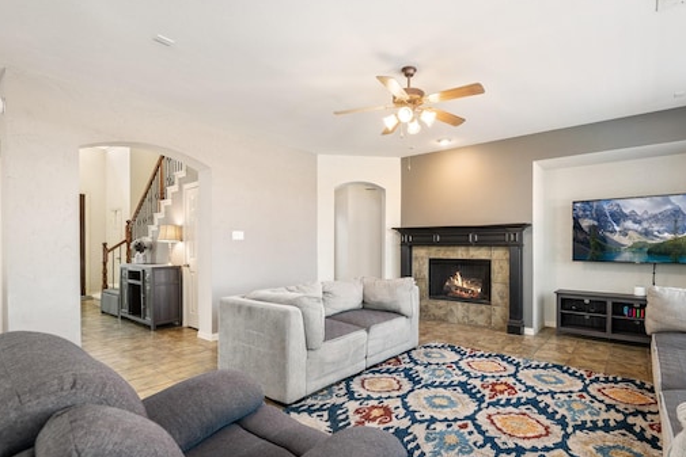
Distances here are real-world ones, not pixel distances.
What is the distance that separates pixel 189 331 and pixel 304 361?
3086 millimetres

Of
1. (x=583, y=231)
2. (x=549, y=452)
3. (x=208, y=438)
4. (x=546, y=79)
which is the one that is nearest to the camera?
(x=208, y=438)

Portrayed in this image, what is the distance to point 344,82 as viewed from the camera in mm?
3369

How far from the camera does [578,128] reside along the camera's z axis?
14.2 ft

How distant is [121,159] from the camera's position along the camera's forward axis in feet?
29.9

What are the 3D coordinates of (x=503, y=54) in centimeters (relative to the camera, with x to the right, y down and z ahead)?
(123, -131, 281)

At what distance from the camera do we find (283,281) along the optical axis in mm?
5424

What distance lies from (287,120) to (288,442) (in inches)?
146

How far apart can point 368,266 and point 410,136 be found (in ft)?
10.1

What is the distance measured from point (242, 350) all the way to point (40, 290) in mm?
1847

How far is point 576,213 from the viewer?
465 centimetres

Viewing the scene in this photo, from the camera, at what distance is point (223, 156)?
4774 mm

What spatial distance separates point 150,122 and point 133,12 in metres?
1.74

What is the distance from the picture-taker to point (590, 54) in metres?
2.75

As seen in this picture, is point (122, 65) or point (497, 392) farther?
point (122, 65)

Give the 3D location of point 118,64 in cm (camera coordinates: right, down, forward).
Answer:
(-177, -131, 325)

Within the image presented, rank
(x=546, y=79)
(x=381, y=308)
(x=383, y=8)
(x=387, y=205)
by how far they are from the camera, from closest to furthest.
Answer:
(x=383, y=8) < (x=546, y=79) < (x=381, y=308) < (x=387, y=205)

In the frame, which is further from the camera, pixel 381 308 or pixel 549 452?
pixel 381 308

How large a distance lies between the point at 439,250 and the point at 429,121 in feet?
9.24

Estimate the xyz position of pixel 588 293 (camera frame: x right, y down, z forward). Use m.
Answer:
(3.01, 0.80, 4.24)

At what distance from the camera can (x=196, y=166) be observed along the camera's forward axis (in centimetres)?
470

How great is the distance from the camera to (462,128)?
180 inches

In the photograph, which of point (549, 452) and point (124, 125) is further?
point (124, 125)
